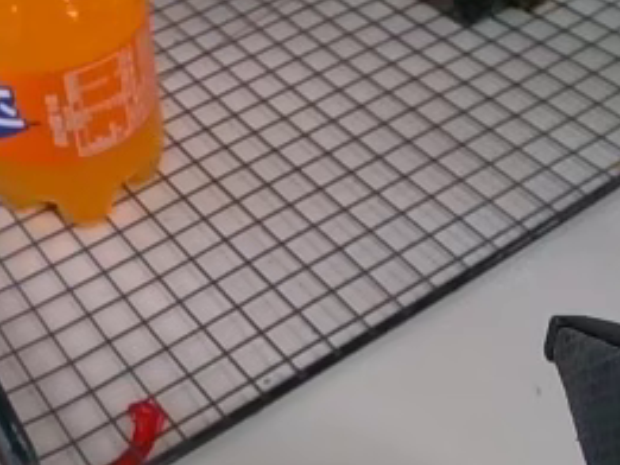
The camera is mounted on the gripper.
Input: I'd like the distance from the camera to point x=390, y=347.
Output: 26.2 cm.
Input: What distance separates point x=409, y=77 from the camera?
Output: 34.6 cm.
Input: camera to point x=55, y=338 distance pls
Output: 26.3 cm.
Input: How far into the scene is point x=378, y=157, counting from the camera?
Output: 31.8 cm.
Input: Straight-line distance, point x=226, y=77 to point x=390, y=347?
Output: 13.4 cm.
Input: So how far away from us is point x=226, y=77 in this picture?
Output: 34.8 cm.
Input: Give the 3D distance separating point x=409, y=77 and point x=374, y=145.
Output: 3.9 cm.
